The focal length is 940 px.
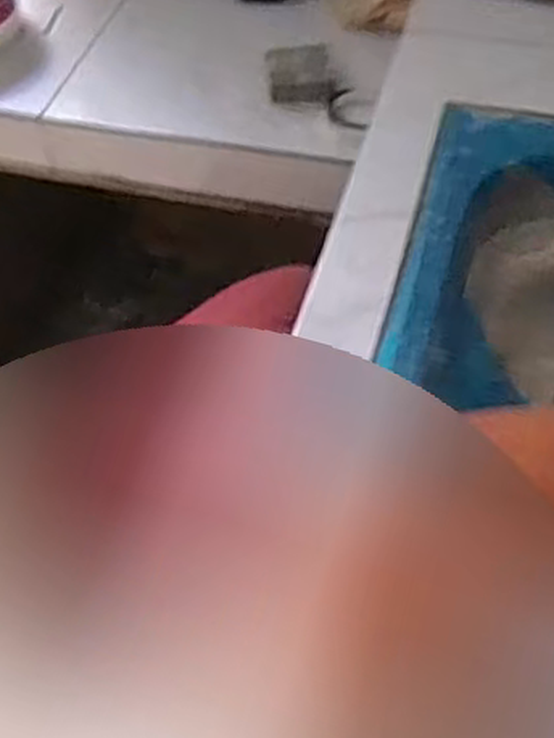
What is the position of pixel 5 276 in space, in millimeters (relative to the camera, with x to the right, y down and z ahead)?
(-510, -177, 1744)

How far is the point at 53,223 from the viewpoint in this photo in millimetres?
1765

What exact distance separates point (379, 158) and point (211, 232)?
115.5 cm

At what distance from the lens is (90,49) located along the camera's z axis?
137.4cm

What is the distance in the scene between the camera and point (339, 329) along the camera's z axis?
750 millimetres

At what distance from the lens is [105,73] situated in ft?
4.437

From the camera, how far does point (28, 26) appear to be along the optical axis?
1425 mm

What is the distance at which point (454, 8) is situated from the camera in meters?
0.996

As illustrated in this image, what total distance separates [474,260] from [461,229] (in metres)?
0.062

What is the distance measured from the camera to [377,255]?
0.790 m

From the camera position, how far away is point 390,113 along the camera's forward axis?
2.982ft

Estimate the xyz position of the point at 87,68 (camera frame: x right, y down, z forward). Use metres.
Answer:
(-0.285, -0.452, 1.357)

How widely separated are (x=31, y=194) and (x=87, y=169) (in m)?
0.381

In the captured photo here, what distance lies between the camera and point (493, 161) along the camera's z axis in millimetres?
885

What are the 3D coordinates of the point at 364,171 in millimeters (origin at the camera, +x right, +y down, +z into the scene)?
(81, -184, 854)
